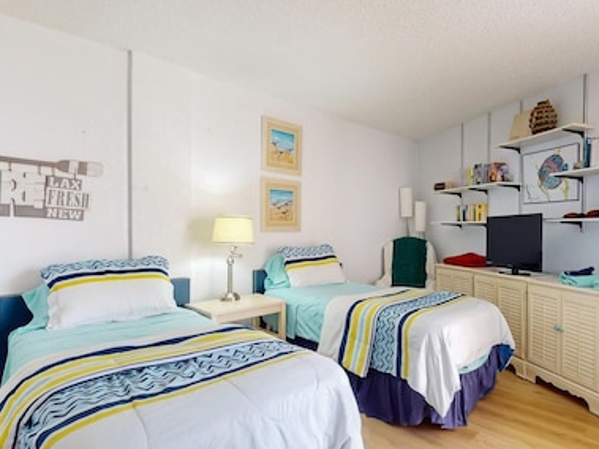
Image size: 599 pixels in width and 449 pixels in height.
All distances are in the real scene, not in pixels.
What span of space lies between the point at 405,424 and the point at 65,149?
9.15 feet

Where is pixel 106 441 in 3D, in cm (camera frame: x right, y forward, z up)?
(-52, 120, -61)

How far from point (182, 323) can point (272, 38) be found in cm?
187

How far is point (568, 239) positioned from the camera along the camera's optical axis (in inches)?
119

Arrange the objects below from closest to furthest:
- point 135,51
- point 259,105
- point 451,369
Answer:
1. point 451,369
2. point 135,51
3. point 259,105

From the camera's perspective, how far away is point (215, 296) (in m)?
3.46

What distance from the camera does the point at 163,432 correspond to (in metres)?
1.25

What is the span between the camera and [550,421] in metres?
2.23

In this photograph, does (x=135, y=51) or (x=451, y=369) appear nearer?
(x=451, y=369)

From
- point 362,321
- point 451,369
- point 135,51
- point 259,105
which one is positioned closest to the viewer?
point 451,369

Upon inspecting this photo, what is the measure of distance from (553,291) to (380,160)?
8.28 ft

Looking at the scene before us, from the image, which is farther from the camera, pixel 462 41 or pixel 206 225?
pixel 206 225

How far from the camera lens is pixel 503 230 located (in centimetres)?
328

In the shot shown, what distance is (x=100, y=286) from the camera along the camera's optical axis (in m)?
2.54

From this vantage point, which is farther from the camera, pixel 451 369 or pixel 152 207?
pixel 152 207

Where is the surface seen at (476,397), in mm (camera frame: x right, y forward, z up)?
(1170, 2397, -1136)

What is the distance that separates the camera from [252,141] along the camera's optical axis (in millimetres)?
3677

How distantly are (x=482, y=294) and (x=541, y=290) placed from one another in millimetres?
619

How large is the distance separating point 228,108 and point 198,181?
2.26 ft

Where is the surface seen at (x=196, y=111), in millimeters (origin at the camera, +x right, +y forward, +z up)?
(-792, 3372, 917)

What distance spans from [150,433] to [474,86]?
3296 millimetres

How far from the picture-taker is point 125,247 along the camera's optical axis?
3029mm

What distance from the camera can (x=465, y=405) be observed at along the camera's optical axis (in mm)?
2291
